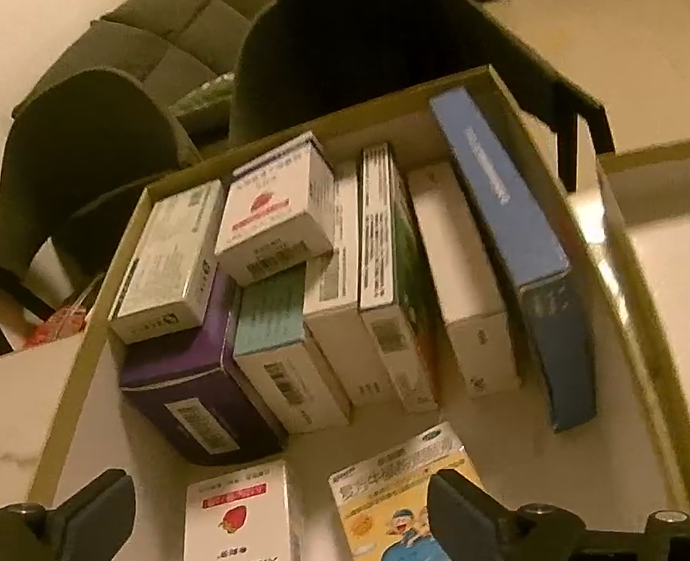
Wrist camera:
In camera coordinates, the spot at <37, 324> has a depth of one hundred fifteen centimetres.
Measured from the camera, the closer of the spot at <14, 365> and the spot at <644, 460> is the spot at <644, 460>.
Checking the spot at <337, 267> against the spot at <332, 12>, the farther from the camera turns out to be the spot at <332, 12>.
